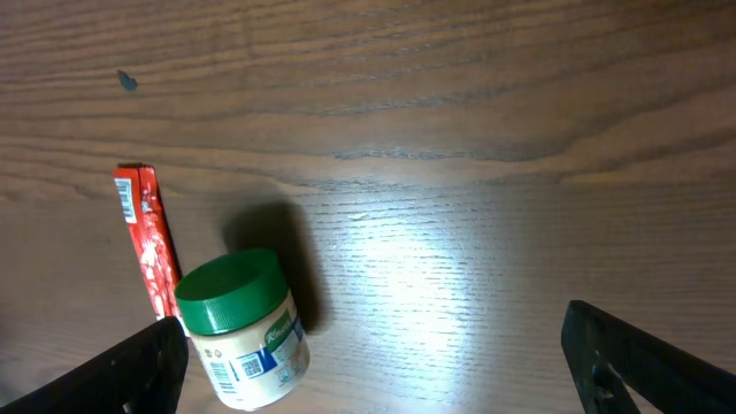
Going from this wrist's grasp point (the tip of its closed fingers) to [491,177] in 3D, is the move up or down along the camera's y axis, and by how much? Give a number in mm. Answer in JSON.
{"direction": "up", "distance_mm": 50}

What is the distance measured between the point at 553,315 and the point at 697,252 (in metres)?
0.079

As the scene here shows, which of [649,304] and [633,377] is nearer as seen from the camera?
[633,377]

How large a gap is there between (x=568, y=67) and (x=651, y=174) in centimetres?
6.8

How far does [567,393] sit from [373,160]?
7.82 inches

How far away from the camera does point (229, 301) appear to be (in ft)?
0.691

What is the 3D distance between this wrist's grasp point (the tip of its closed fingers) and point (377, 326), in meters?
0.176

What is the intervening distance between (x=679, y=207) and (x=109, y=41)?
1.120 feet

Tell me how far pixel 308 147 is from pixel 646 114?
17.5cm

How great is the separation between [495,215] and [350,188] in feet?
0.283

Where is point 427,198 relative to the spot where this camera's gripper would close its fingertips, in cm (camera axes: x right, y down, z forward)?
(3.7, -3.9, 12.4)

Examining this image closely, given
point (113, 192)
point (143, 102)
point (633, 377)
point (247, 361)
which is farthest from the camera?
point (113, 192)

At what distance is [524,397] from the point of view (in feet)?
0.827

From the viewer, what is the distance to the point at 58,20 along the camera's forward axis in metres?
0.240

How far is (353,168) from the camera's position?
8.83 inches

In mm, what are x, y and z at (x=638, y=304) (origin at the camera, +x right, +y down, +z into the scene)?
(155, 56, 209)

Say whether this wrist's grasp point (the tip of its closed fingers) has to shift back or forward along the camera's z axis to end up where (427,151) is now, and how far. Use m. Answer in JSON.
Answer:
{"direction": "forward", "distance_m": 0.114}

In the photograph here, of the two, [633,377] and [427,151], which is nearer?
[633,377]

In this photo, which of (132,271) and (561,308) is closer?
(561,308)

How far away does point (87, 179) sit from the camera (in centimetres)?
28.4

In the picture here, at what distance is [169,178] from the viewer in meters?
0.263

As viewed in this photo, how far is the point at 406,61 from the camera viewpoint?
0.637ft

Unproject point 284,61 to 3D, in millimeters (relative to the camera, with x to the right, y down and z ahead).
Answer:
(-45, -82, 211)

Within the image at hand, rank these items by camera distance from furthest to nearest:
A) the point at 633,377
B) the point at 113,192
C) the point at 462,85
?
the point at 113,192, the point at 462,85, the point at 633,377

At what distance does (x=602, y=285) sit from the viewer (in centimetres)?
21.0

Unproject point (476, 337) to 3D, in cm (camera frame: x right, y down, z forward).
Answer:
(7.4, 8.7, 24.5)

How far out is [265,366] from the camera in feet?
0.736
